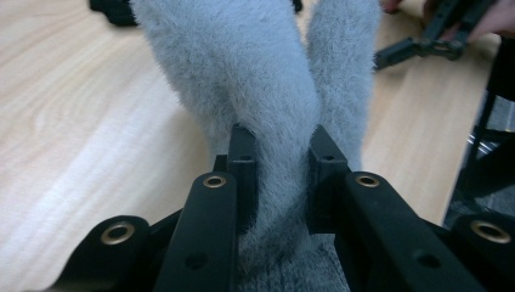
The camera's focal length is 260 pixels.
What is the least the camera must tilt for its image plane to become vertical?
roughly 64°
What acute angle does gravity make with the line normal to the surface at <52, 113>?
roughly 0°
